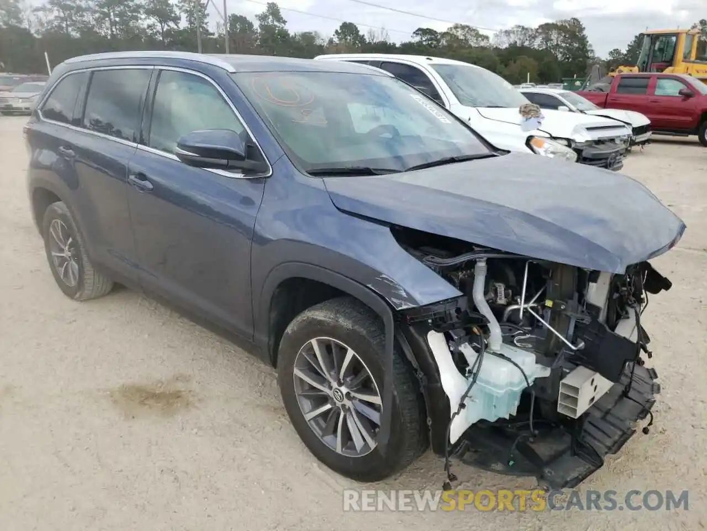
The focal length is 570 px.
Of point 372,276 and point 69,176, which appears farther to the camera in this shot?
point 69,176

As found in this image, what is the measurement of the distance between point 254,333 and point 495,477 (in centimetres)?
142

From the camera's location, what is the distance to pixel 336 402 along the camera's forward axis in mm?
2750

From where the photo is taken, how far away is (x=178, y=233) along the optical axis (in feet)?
10.8

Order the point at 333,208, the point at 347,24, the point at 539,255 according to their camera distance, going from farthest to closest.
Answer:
the point at 347,24, the point at 333,208, the point at 539,255

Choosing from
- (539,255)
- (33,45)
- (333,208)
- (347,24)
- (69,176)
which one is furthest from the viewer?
(347,24)

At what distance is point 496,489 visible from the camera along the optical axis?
2758mm

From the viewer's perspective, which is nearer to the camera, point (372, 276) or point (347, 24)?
point (372, 276)

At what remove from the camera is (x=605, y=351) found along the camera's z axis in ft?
7.61

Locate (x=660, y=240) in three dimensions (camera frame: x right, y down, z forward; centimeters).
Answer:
(130, -11, 243)

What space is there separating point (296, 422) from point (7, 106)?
25.7m

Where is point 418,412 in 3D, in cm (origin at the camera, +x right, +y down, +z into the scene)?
(27, 62, 243)

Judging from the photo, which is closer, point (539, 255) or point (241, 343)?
point (539, 255)

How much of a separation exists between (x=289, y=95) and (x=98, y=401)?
6.93 feet

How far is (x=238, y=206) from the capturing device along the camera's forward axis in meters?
2.92

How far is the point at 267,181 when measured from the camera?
9.29 ft

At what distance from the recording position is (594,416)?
2.57 m

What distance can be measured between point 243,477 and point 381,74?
2.74 meters

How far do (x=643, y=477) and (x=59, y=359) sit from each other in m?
3.59

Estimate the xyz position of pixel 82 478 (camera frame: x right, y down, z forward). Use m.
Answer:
(-1.32, 1.03, 2.78)

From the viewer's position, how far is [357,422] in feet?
8.80

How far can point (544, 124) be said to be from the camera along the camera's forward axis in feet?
29.1

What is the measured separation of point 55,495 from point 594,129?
8965mm
